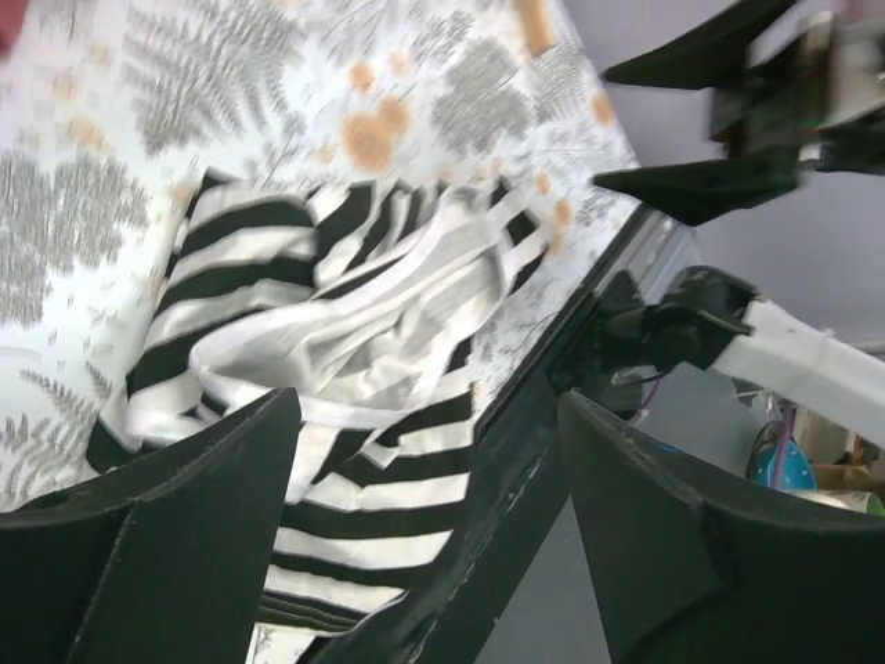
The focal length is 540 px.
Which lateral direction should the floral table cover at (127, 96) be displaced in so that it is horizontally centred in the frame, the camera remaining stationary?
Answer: Right
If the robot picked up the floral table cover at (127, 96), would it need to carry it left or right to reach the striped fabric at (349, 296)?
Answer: Right
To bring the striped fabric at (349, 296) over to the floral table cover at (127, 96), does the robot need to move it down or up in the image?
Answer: Up
